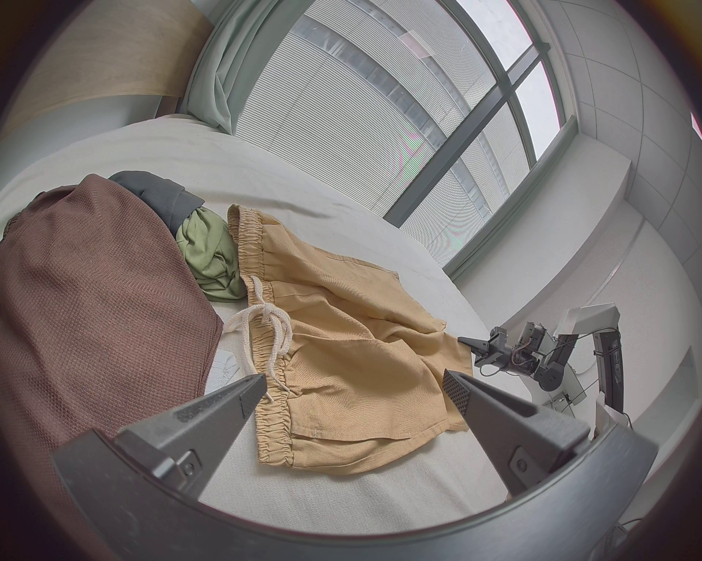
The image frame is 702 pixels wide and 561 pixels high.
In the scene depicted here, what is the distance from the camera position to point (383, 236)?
0.884 m

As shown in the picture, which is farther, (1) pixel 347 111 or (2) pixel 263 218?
(1) pixel 347 111

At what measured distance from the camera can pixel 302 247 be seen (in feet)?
0.858

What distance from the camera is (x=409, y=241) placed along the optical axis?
1265 millimetres

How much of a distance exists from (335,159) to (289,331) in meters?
1.169

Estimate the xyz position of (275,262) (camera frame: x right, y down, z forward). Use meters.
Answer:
(-0.089, -0.023, 0.213)

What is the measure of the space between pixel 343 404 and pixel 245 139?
1.225 m

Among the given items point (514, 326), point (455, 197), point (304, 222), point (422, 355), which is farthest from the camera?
point (514, 326)

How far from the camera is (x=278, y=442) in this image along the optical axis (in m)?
0.122

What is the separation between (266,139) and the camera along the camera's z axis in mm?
826

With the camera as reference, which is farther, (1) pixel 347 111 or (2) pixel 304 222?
(1) pixel 347 111

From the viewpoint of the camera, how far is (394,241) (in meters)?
0.948

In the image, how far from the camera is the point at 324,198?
29.12 inches

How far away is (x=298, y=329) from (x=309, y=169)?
3.690 ft

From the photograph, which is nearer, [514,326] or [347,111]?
[347,111]

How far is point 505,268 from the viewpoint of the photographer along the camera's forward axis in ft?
5.302

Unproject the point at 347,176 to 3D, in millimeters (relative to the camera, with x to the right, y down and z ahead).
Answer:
(-20, -685, 1145)

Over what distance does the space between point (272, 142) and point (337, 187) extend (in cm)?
49.6

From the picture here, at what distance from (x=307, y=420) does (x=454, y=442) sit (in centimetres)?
27.3

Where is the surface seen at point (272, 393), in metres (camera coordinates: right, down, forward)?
(-0.072, 0.104, 0.152)

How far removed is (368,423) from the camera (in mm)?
181

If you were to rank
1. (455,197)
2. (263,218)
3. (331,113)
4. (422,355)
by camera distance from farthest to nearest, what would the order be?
(455,197) → (331,113) → (422,355) → (263,218)

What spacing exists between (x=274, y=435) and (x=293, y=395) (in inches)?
1.67
